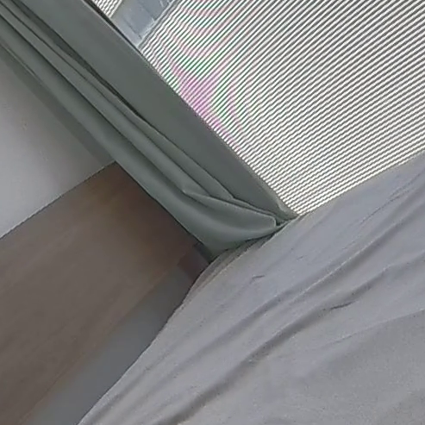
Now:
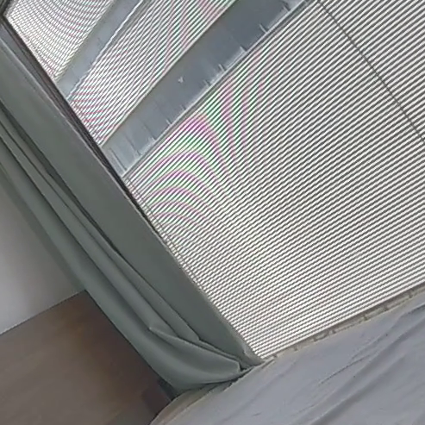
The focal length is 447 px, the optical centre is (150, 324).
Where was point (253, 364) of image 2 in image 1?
[289, 218]
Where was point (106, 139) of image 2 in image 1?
[113, 11]
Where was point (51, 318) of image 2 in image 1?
[83, 193]
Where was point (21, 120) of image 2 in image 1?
[25, 0]
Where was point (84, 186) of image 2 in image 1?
[100, 57]
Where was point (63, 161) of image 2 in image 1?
[75, 34]
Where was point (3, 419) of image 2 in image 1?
[49, 295]
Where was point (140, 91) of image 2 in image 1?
out of view
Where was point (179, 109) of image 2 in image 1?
out of view
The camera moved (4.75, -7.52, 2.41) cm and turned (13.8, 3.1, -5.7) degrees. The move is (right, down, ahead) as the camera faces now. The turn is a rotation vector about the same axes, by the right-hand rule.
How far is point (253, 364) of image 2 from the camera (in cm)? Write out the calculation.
Same point in image 1: (289, 218)
Lens distortion: too large to triangulate
Estimated depth ≈ 131.0 cm
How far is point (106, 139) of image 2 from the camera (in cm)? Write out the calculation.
Same point in image 1: (113, 11)
Lens distortion: too large to triangulate
Estimated depth ≈ 137.4 cm
